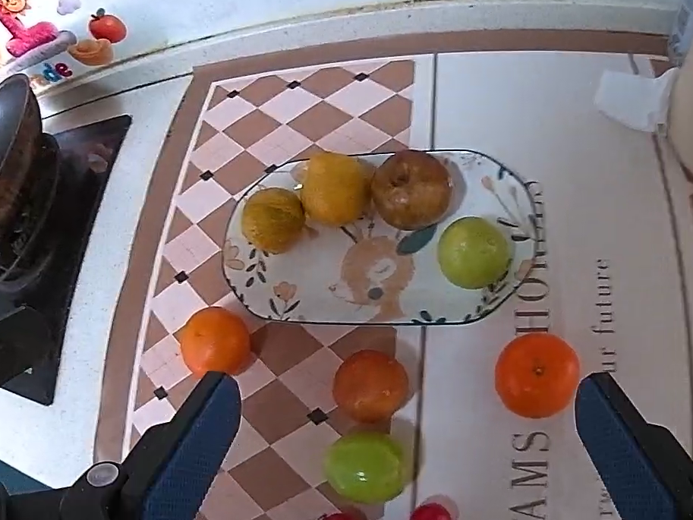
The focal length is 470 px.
Which way does the brown apple seen at 411,187 slide in the picture if it's pulled away from the orange seen at 537,365, right or left?
Answer: Left.
If the image were flipped horizontally, which would be further left, the brown apple seen at 411,187 or the orange seen at 537,365?
Answer: The orange.
